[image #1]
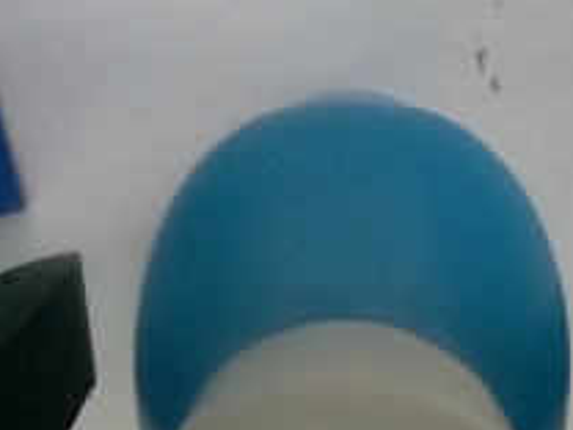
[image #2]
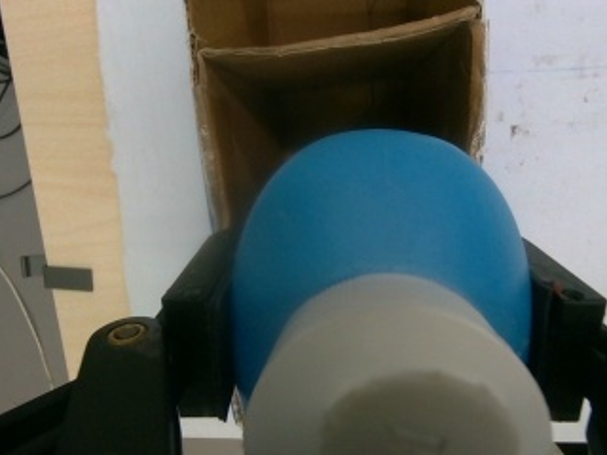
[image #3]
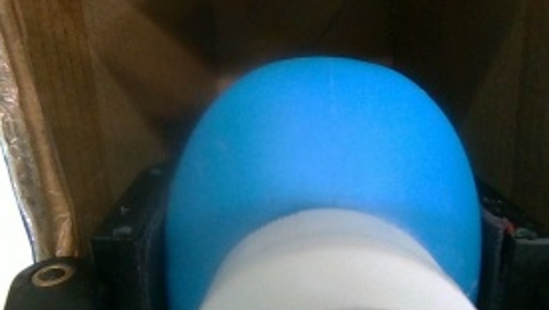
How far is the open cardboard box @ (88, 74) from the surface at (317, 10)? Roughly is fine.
0.14 m
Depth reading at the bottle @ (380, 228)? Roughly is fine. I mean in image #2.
0.07 m
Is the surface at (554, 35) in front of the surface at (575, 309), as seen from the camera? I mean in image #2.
no
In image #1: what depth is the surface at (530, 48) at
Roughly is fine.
0.21 m
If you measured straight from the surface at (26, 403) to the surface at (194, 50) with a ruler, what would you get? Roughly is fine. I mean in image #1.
0.17 m
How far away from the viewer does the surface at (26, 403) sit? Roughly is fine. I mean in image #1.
0.08 m
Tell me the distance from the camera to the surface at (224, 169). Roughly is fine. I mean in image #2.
0.16 m
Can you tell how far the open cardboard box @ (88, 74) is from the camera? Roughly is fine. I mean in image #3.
0.09 m
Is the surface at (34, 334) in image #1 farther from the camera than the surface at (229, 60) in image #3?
no
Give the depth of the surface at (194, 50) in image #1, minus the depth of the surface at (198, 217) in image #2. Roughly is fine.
-0.12 m
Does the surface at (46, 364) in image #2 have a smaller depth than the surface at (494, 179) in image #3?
no
